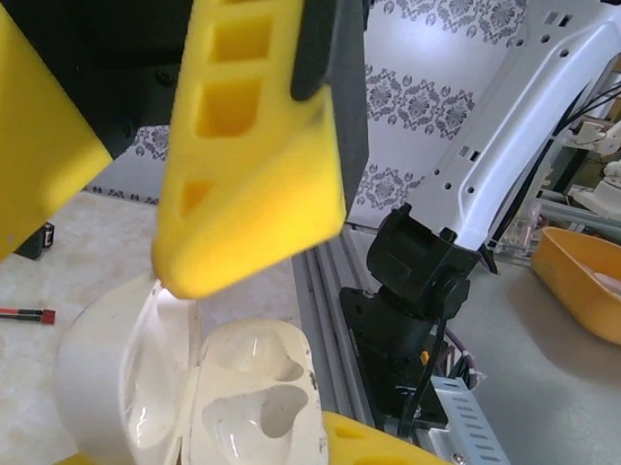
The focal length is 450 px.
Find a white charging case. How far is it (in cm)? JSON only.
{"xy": [145, 395], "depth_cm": 6.0}
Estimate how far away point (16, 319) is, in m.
0.386
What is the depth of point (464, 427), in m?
0.402
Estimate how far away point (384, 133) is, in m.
0.663
